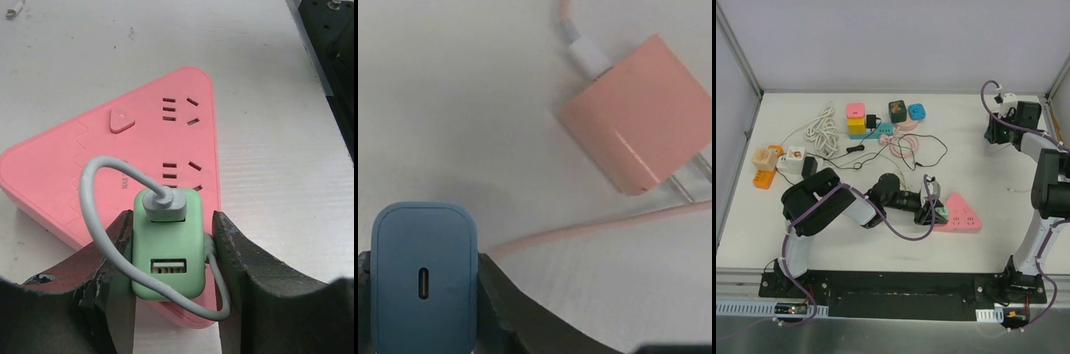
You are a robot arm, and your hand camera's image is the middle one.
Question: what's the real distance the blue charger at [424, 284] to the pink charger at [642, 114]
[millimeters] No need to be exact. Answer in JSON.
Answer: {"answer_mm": 103}

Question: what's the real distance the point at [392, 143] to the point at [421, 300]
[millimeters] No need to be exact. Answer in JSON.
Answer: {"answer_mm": 89}

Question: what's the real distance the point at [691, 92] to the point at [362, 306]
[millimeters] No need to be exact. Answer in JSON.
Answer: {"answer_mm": 137}

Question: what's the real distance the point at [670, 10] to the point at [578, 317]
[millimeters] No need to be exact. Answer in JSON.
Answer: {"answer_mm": 130}

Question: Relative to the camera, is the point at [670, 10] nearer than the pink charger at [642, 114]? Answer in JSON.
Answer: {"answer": false}

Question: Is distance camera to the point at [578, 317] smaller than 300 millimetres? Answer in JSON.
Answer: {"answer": true}

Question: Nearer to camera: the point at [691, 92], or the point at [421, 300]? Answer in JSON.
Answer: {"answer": "point at [421, 300]"}

